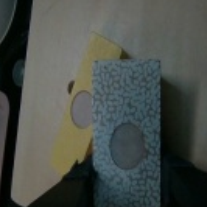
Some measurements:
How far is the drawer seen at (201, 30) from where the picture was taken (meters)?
0.145 meters

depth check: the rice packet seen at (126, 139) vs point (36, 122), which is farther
point (36, 122)

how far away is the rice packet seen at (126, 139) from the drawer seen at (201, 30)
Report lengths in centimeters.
6.9 centimeters

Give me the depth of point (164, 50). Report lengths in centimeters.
15.3 centimeters

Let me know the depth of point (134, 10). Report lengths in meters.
0.165 meters

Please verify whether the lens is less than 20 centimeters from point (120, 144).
yes

